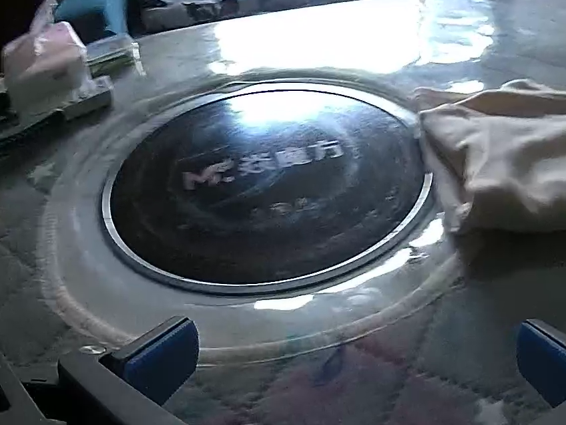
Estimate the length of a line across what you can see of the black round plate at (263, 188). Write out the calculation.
Real size: about 22.3 cm
Edge pixels: (104, 220), (421, 158)
Size in pixels = sqrt((421 - 104)^2 + (220 - 158)^2) = 323 px
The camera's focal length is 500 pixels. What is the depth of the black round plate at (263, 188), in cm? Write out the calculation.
Depth = focal length * real size / size in pixels = 500 * 22.3 / 323 = 34.5 cm
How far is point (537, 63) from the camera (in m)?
0.484
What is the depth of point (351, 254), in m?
0.277
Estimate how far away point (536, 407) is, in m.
0.197
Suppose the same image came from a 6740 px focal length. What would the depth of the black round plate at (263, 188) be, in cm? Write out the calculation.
Depth = focal length * real size / size in pixels = 6740 * 22.3 / 323 = 465.3 cm
